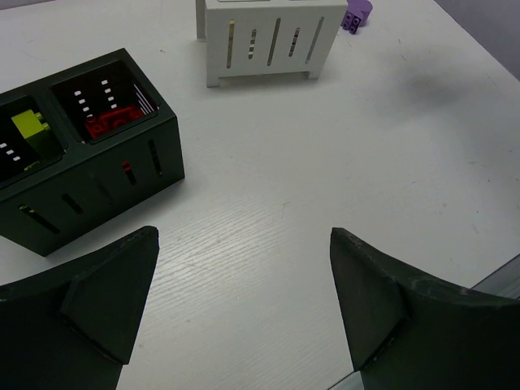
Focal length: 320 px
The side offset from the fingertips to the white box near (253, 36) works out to 0.003 metres right.
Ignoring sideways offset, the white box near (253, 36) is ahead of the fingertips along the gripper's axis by 0.362 metres.
